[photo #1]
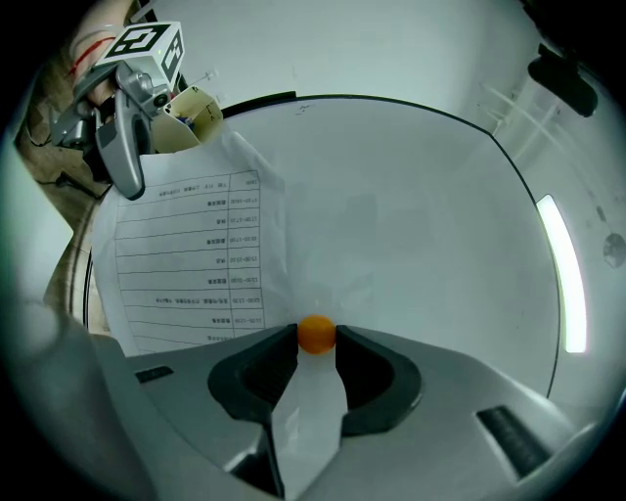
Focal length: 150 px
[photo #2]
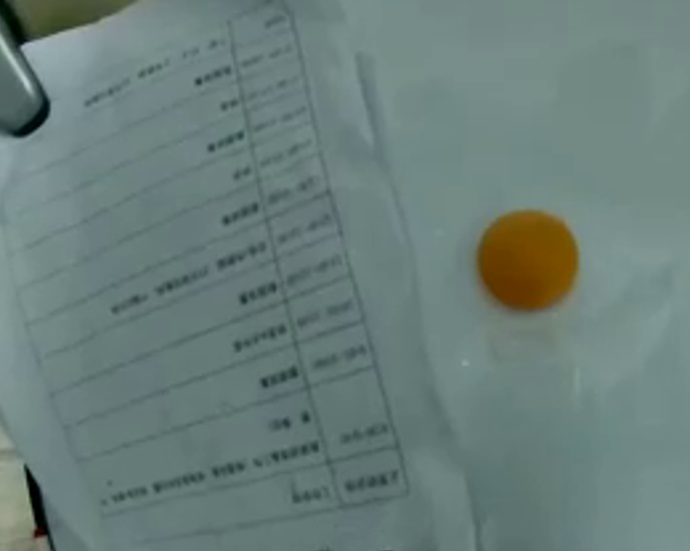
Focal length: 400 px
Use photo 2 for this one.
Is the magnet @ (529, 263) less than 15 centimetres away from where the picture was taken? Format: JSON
{"estimate": true}

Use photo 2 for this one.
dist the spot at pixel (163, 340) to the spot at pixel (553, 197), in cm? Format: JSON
{"estimate_cm": 15.5}

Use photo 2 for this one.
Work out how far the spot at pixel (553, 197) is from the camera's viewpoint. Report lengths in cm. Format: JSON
{"estimate_cm": 10.9}

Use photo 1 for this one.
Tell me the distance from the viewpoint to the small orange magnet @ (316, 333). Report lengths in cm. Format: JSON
{"estimate_cm": 10.0}

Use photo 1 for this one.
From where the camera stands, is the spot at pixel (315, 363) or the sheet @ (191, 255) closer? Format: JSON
{"estimate": "spot at pixel (315, 363)"}

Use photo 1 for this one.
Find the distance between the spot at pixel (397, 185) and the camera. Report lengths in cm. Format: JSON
{"estimate_cm": 14.6}

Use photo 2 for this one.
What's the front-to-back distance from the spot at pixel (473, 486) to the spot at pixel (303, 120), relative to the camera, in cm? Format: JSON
{"estimate_cm": 6.8}

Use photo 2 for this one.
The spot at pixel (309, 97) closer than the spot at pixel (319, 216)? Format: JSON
{"estimate": false}

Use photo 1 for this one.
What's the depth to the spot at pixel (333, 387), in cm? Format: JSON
{"estimate_cm": 9.0}

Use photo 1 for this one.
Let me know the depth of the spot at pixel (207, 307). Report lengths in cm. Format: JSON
{"estimate_cm": 11.1}

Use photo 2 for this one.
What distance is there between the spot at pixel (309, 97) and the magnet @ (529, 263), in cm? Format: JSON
{"estimate_cm": 11.4}

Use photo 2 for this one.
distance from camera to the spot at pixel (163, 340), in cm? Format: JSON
{"estimate_cm": 16.6}

